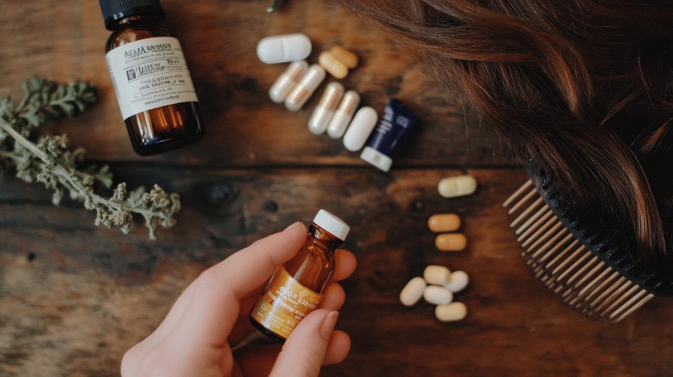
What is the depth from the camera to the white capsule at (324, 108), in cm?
33.8
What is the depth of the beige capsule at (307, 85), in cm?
33.8
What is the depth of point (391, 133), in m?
0.335
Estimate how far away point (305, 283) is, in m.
0.292
